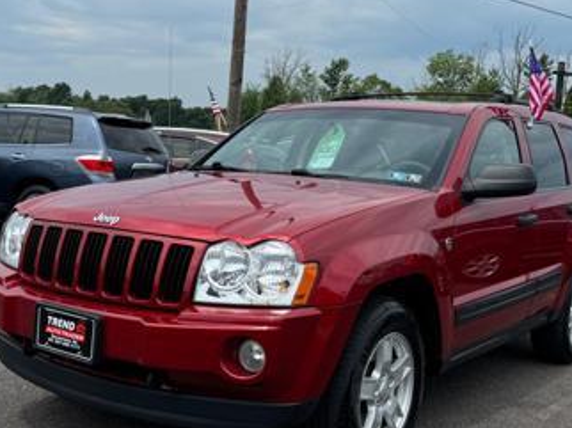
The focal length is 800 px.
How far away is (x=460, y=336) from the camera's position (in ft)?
13.2

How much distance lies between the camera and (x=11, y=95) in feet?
171

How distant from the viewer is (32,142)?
10173mm

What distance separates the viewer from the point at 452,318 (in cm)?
389

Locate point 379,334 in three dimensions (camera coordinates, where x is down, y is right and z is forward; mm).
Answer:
(502, 388, 3326)

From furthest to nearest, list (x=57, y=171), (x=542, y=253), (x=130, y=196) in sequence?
(x=57, y=171) > (x=542, y=253) > (x=130, y=196)

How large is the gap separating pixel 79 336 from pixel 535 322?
3.10 m

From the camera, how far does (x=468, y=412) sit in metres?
4.50

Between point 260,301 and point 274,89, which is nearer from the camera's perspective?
point 260,301

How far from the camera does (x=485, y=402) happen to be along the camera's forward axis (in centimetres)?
472

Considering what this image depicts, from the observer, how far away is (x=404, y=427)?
3600 millimetres

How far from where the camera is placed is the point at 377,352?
3.41m

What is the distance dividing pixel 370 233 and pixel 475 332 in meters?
1.19

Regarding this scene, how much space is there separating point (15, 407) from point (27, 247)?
1036mm

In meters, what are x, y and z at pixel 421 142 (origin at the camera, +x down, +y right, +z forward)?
(-0.37, 0.72, 4.24)

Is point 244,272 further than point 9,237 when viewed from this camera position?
No

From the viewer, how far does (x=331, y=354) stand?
308 centimetres

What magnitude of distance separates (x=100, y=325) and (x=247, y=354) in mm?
604

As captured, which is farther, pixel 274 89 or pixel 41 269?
pixel 274 89

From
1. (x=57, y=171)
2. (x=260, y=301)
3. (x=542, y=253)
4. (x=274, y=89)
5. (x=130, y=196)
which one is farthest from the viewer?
(x=274, y=89)

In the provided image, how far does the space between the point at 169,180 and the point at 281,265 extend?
133 centimetres

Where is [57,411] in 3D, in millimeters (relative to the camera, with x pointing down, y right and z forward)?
(988, -1143, 4011)

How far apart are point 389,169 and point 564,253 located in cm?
191
